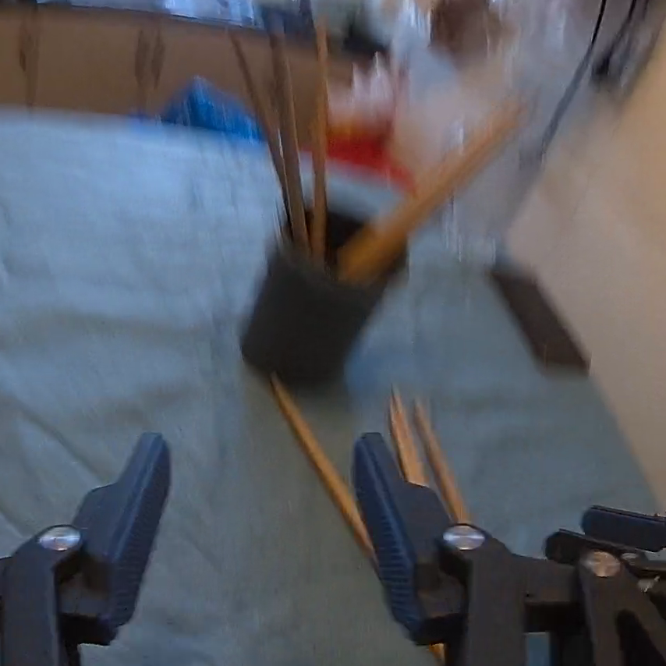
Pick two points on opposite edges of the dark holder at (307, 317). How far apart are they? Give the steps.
Actual span ≈ 11.6 cm
Edges: (268, 374), (364, 218)
Apparent span = sqrt((364 - 268)^2 + (374 - 218)^2) = 183 px
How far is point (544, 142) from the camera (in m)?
0.66
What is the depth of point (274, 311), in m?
0.28
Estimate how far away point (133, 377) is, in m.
0.28
